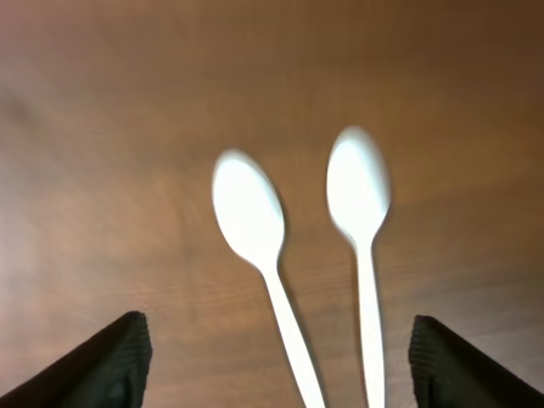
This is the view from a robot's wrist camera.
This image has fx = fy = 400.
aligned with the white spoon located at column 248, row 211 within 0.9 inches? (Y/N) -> N.
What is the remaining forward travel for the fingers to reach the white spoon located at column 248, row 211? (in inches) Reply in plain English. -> The fingertips would draw even with the white spoon located at column 248, row 211 after a forward move of 5 inches.
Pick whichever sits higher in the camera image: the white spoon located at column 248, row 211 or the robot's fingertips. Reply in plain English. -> The white spoon located at column 248, row 211 is higher in the camera image.
